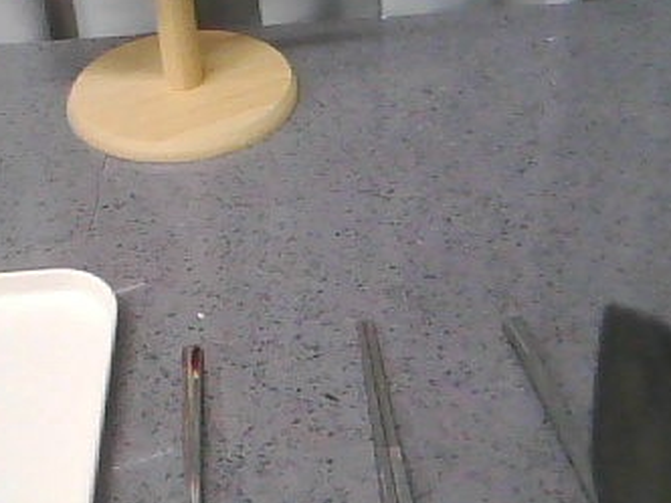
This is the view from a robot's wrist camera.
[request] Sideways, where's the fork-like handle compared to the fingertips?
[reply] 3.6 cm left or so.
[request] How far forward must the end effector still travel before its fingertips draw even with the fork-like handle?
[reply] 29.6 cm more.
